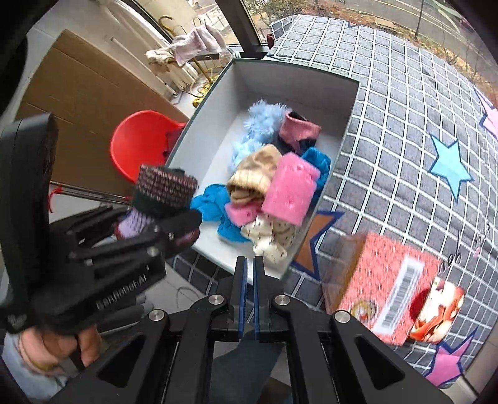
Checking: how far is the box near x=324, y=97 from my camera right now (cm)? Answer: 24.5 cm
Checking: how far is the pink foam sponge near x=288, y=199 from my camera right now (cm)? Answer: 19.8 cm
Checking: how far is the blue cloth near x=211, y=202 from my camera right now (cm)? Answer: 29.8 cm
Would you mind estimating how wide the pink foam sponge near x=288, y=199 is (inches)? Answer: 1.9 in
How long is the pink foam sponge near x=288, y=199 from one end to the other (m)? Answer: 0.069 m
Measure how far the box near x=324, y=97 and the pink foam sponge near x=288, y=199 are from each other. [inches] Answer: 7.4 in
